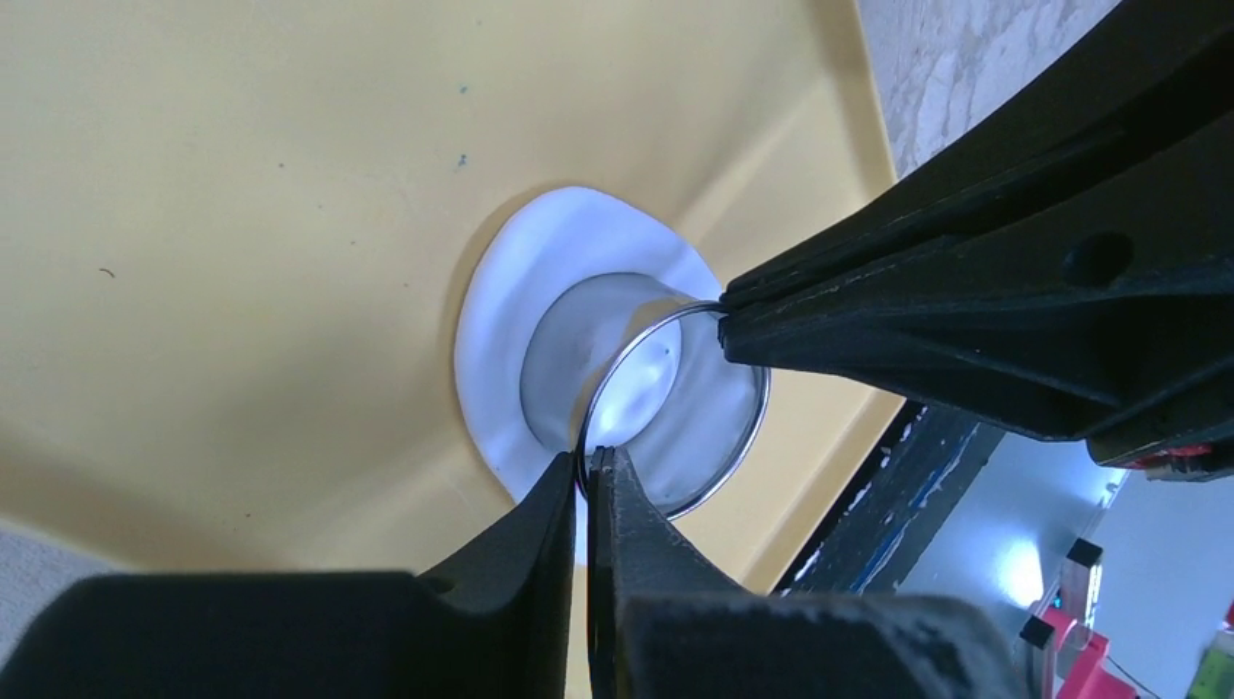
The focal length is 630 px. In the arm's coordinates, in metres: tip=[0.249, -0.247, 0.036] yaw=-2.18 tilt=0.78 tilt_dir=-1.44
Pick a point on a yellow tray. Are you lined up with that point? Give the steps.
Yellow tray: at (275, 156)
Spot straight below the gripper: (563, 436)
Error right in the picture ≈ -0.053 m
Error up in the picture ≈ 0.068 m
Picture right, in the arm's axes = (cos(yaw), sin(yaw)) = (cos(-2.18), sin(-2.18)) = (-0.572, -0.820)
Picture up, in the arm's axes = (-sin(yaw), cos(yaw)) = (0.820, -0.572)
Move = error right · picture right + error up · picture up = -0.053 · (-0.572, -0.820) + 0.068 · (0.820, -0.572) = (0.086, 0.005) m
Target = tip + move = (0.249, -0.247) + (0.086, 0.005) = (0.335, -0.242) m
Length of the move = √(0.086² + 0.005²) = 0.086 m
Lined up (within 0.02 m)? 0.086 ≥ 0.02, so no
